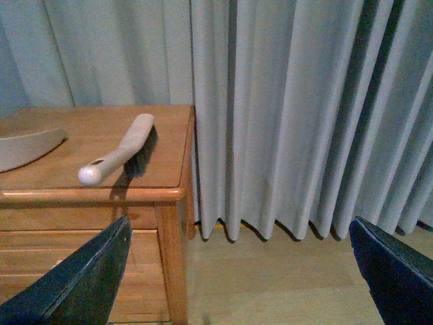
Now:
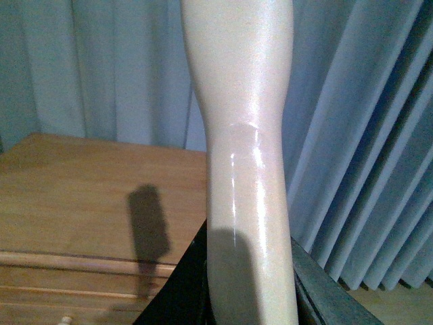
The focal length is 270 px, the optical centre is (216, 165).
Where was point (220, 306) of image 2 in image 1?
moved
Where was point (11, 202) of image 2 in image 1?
out of view
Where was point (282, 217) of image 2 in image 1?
moved
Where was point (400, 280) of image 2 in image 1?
[419, 222]
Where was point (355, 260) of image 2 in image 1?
[365, 205]
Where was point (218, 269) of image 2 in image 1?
moved
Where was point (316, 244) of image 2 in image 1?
[321, 192]
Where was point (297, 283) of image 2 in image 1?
on the gripper
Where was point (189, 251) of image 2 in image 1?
on the gripper
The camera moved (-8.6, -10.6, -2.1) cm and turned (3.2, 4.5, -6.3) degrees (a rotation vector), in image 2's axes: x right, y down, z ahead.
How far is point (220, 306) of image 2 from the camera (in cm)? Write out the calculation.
Match in image 1: it moved, so can't triangulate
Depth by eye ≈ 6.5 cm
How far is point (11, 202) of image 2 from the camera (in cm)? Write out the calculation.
Match in image 1: out of view, so can't triangulate
Depth by eye ≈ 51.2 cm
